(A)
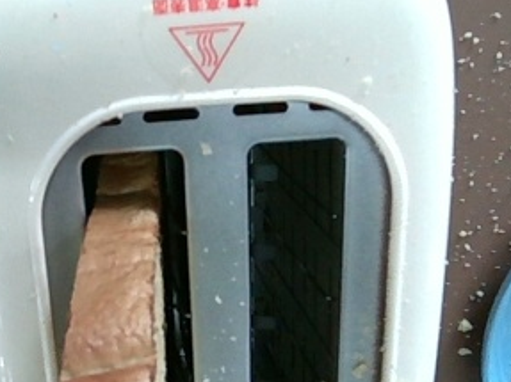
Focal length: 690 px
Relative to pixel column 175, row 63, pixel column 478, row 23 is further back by 18.7cm.
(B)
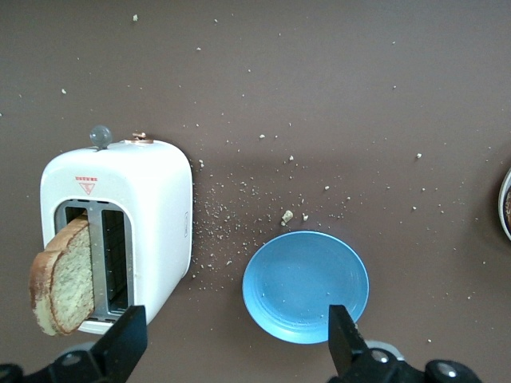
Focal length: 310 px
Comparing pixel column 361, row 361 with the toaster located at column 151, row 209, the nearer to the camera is pixel column 361, row 361.
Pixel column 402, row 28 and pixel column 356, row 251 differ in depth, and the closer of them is pixel column 402, row 28.
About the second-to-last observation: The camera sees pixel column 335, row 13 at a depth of 16.5cm.
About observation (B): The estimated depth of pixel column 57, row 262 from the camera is 28.8cm.
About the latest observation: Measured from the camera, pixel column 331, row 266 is 49.1cm away.
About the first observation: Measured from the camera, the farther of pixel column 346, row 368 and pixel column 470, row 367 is pixel column 470, row 367.
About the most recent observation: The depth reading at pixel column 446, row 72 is 42.1cm.
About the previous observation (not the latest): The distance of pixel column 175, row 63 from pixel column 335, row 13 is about 3.9cm.
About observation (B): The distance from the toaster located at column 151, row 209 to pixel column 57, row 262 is 10.0cm.
